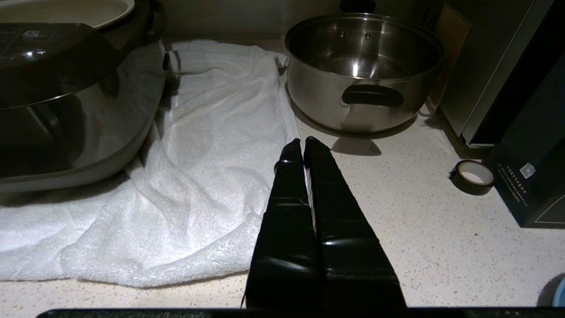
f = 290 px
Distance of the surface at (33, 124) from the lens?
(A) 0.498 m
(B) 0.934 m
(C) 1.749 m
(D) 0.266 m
D
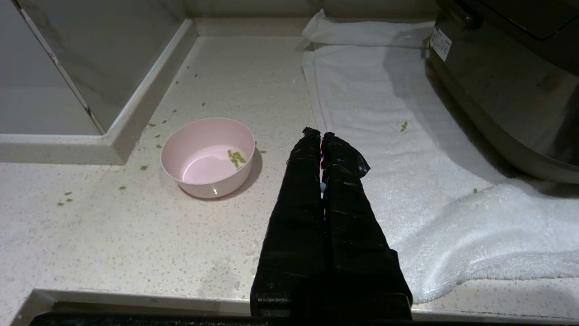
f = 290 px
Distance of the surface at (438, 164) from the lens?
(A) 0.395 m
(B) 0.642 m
A
